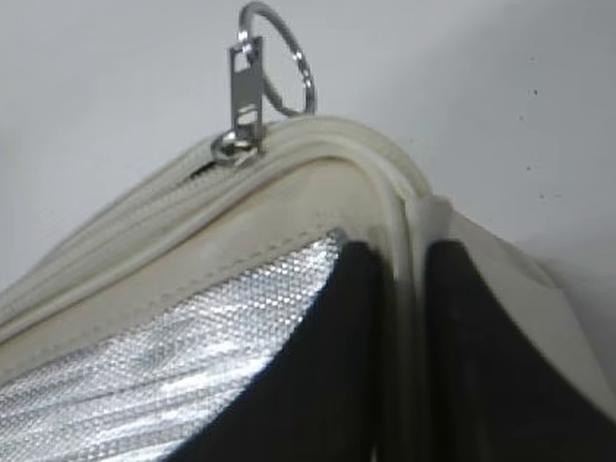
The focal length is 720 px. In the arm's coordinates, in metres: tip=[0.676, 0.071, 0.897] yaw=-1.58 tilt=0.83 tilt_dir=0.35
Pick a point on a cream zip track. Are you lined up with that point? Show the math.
Cream zip track: pixel (190, 192)
Spot straight below the gripper: (543, 354)
Gap right in the image ~ -0.038 m
Gap up in the image ~ 0.022 m
Image right, in the arm's axes = (cos(yaw), sin(yaw)) = (cos(-1.58), sin(-1.58)) = (-0.009, -1.000)
Image up, in the arm's axes = (-sin(yaw), cos(yaw)) = (1.000, -0.009)
Move = gap right * image right + gap up * image up = -0.038 * (-0.009, -1.000) + 0.022 * (1.000, -0.009) = (0.022, 0.038) m
Goal = tip + move = (0.676, 0.071) + (0.022, 0.038) = (0.698, 0.109) m
Length of the move = sqrt(0.022**2 + 0.038**2) = 0.044 m
Lined up (within 0.02 m)? 0.044 >= 0.02, so no
